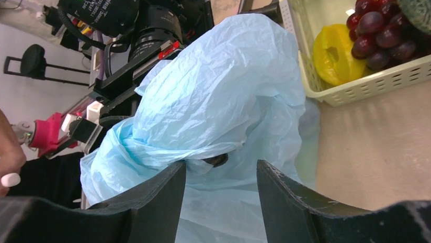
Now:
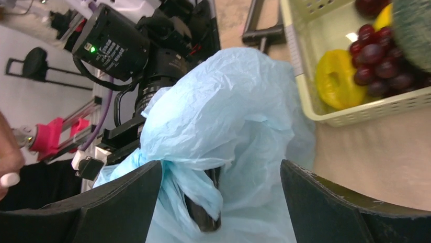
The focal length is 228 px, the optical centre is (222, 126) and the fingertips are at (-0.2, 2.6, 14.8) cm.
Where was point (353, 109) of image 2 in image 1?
[353, 83]
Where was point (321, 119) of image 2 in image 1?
[320, 96]
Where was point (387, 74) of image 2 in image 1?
[388, 43]
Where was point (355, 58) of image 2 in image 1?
[354, 30]
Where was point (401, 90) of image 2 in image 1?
[404, 60]
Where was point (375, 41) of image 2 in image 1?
[375, 9]
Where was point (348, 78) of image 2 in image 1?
[346, 52]
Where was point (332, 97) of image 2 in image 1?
[330, 73]
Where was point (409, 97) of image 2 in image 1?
[412, 66]
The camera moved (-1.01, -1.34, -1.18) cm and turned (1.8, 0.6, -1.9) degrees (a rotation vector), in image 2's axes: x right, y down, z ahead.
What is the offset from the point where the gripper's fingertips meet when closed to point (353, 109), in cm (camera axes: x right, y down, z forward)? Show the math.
Match in image 1: (353, 83)
Lens distortion: small
Without the rotation = (353, 83) rotated by (-1.8, -0.6, 1.9) degrees = (350, 95)
Disparity in y = 95 - 109 = -14 px
Pixels from centre = 95 - 126 = -31 px
Depth = (focal length * move down - pixels from centre * move ahead) / disparity = (228 * (-1.34) - (-31) * (-1.18)) / (-14) = (-305.52 - 36.58) / (-14) = -342.1 / (-14) = 24.4 cm
Right of the camera = (x - centre x) * depth / focal length = (353 - 222) * 24.4 / 228 = 14.0 cm
Down from the camera = (y - centre y) * depth / focal length = (109 - 126) * 24.4 / 228 = -1.8 cm
From the fingertips = (right, down, depth) - fingertips = (14.0, -1.8, 24.4) - (-0.2, 2.6, 14.8) = (14.2, -4.4, 9.6) cm
Between the fingers? no
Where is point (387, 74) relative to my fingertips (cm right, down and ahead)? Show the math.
Match in image 1: (388, 43)
Lens distortion: small
Without the rotation = (388, 43) rotated by (-1.8, -0.6, 1.9) degrees = (385, 57)
Disparity in y = 57 - 74 = -17 px
Pixels from centre = 57 - 126 = -69 px
Depth = (focal length * move down - pixels from centre * move ahead) / disparity = (228 * (-1.34) - (-69) * (-1.18)) / (-17) = (-305.52 - 81.42) / (-17) = -386.94 / (-17) = 22.8 cm
Right of the camera ≈ 16.8 cm
Down from the camera ≈ -5.3 cm
From the fingertips = (right, down, depth) - fingertips = (16.8, -5.3, 22.8) - (-0.2, 2.6, 14.8) = (17.0, -7.9, 8.0) cm
Between the fingers? no
